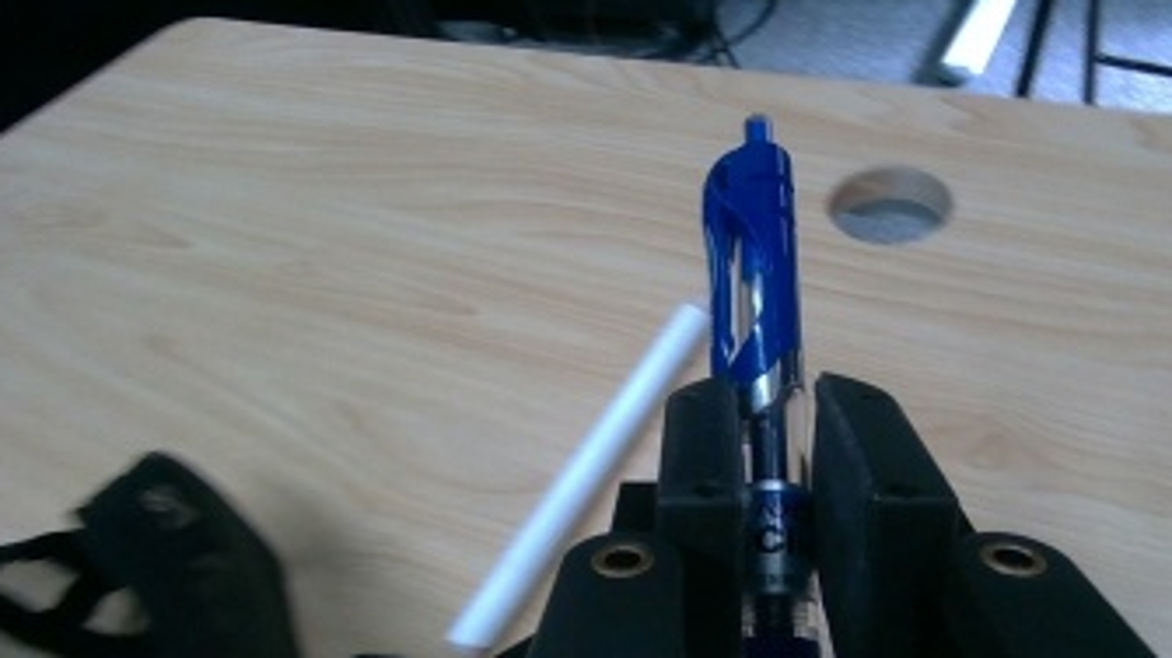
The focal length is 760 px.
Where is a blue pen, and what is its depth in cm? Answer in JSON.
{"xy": [746, 187], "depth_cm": 11.8}
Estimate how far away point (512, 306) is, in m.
0.308
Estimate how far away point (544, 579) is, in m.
0.229
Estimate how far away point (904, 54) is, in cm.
142.5
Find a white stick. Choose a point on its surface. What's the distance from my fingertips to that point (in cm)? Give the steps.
Where the fingertips would meet: at (758, 453), depth ≈ 11.2 cm
White stick: at (526, 558), depth ≈ 22.5 cm
Forward = object depth - fingertip depth = 22.5 - 11.2 = 11.3 cm
Right of the fingertips ≈ -6.0 cm
Down from the fingertips ≈ 3.8 cm
Distance = √(forward² + right² + down²) = √(11.3² + (-6.0)² + 3.8²) = 13.3 cm
